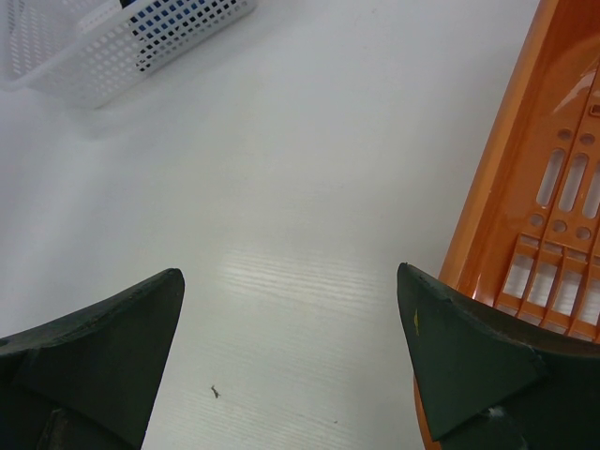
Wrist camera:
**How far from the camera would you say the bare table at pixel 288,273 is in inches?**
13.9 in

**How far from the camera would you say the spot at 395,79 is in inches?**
15.0 in

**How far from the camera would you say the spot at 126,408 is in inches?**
3.9 in

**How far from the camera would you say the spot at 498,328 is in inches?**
3.2 in

